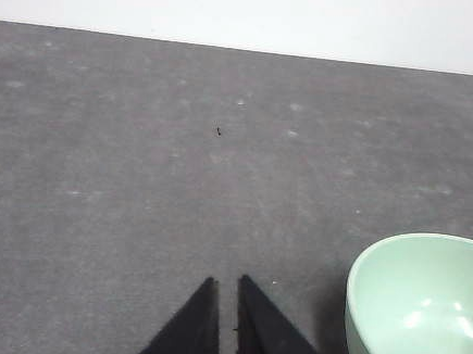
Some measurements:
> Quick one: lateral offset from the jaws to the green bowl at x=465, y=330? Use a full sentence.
The left-right offset of the green bowl at x=465, y=330 with respect to the end effector is 13.7 cm to the right.
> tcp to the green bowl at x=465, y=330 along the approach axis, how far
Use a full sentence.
The fingertips would draw level with the green bowl at x=465, y=330 after a forward move of 13.5 cm.
